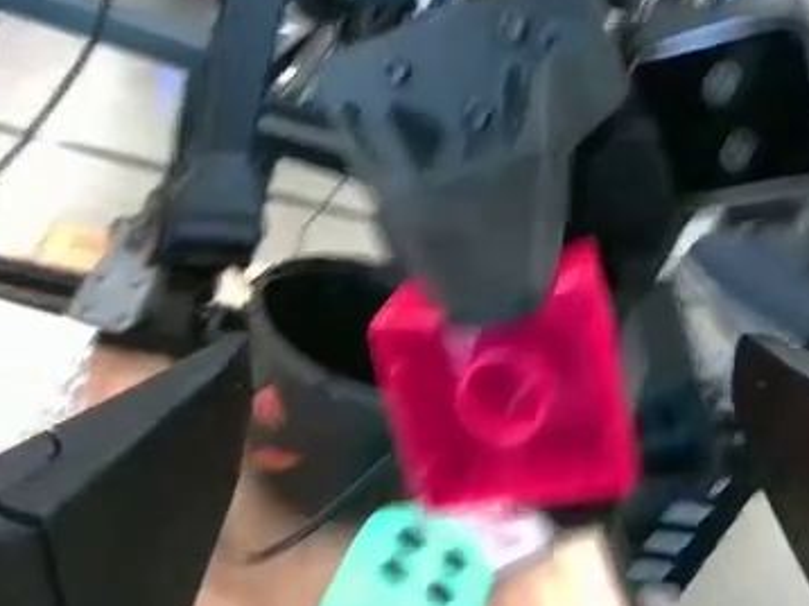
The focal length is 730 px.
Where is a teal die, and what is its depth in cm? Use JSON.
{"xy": [410, 589], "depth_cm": 39.1}
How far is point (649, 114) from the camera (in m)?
0.18
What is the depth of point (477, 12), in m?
0.14
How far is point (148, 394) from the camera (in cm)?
8.4
